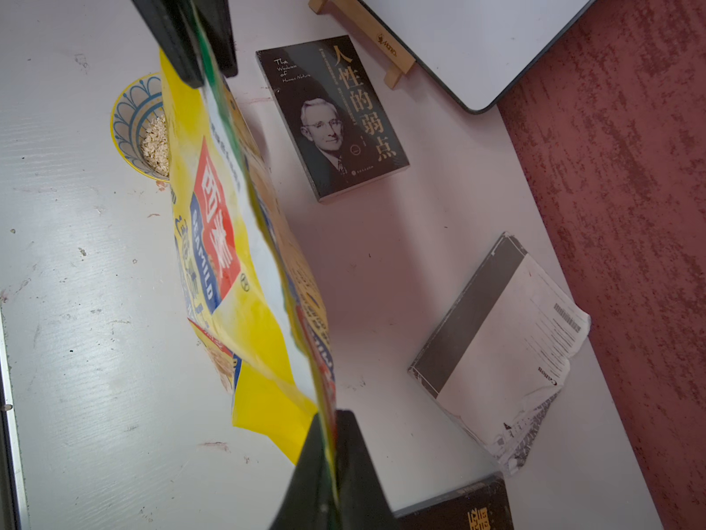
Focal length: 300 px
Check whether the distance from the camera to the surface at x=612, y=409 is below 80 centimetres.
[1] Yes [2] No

[1]

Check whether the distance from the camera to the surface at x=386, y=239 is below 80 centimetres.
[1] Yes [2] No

[1]

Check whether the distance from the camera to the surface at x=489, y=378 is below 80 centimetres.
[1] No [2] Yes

[2]

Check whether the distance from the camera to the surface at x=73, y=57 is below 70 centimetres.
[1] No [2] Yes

[2]

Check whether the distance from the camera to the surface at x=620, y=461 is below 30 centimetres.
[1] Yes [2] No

[2]

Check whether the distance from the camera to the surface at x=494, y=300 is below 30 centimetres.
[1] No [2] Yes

[1]

